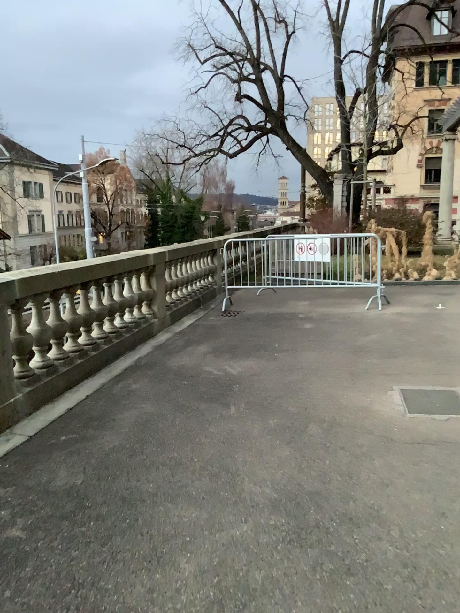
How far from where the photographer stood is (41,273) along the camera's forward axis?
165 inches

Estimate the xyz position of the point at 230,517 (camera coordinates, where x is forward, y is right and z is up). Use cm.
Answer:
(248, 0, -106)

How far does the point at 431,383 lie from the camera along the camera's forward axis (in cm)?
422

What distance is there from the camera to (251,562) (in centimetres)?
216

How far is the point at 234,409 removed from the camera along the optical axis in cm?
389

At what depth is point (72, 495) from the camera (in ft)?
8.98

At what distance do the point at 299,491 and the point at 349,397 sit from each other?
4.77ft

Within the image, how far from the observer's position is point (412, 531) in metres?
2.30

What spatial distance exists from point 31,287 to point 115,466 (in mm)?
1687

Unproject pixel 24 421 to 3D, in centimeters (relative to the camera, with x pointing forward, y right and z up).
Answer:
(376, -152, -90)

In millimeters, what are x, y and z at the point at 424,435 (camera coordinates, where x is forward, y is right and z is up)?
(3268, 1253, -875)

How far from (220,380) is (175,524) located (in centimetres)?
219

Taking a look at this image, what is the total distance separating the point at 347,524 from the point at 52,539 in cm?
138

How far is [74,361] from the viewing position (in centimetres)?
472

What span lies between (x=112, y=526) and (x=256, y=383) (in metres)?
2.21

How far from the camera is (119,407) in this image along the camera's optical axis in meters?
4.02

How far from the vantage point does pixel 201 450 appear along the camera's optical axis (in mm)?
3221

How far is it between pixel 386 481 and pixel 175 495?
1.13m
